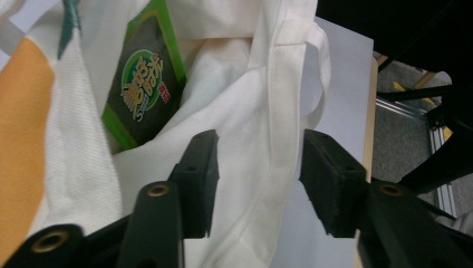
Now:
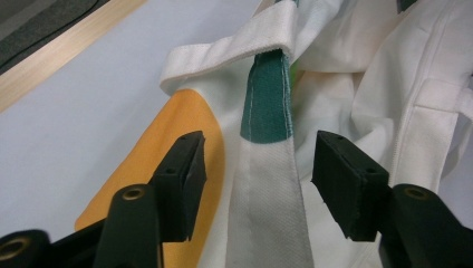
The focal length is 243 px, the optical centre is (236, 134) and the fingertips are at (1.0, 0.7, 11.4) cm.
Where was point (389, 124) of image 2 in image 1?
[263, 69]
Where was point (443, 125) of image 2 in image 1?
[296, 56]
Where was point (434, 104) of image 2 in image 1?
[289, 40]
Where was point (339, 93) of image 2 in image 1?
[230, 55]
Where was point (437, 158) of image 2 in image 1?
[295, 86]
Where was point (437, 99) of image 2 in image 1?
[291, 36]
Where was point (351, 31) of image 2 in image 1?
out of view
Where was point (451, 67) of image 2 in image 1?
[300, 7]
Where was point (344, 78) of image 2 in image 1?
[236, 42]
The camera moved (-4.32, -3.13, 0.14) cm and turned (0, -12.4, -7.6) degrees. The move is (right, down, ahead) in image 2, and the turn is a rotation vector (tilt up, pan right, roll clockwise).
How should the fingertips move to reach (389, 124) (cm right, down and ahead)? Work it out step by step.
In image 1: (263, 69)
Lens distortion: small
With the camera's turn undone = (263, 69) rotated by (0, 12.4, 7.6) degrees = (327, 74)
Parallax in x = 327 - 389 = -62 px
Pixels from centre = 327 - 236 = 91 px
Depth = (focal length × move right - pixels from centre × move ahead) / parallax = (243 × (-4.32) - 91 × 0.14) / (-62) = (-1049.76 - 12.74) / (-62) = -1062.5 / (-62) = 17.1 cm
Right of the camera = (x - centre x) × depth / focal length = (389 - 236) × 17.1 / 243 = 10.8 cm
Down from the camera = (y - centre y) × depth / focal length = (124 - 134) × 17.1 / 243 = -0.7 cm
Offset = (right, down, depth) - fingertips = (10.8, -0.7, 17.1) - (1.0, 0.7, 11.4) = (9.8, -1.4, 5.7) cm
Between the fingers? no
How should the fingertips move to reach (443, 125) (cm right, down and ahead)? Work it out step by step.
In image 1: (296, 56)
Lens distortion: small
With the camera's turn undone = (296, 56) rotated by (0, 12.4, 7.6) degrees = (367, 62)
Parallax in x = 367 - 443 = -76 px
Pixels from centre = 367 - 236 = 131 px
Depth = (focal length × move right - pixels from centre × move ahead) / parallax = (243 × (-4.32) - 131 × 0.14) / (-76) = (-1049.76 - 18.34) / (-76) = -1068.1 / (-76) = 14.1 cm
Right of the camera = (x - centre x) × depth / focal length = (443 - 236) × 14.1 / 243 = 12.0 cm
Down from the camera = (y - centre y) × depth / focal length = (125 - 134) × 14.1 / 243 = -0.5 cm
Offset = (right, down, depth) - fingertips = (12.0, -0.5, 14.1) - (1.0, 0.7, 11.4) = (11.0, -1.2, 2.7) cm
Between the fingers? no
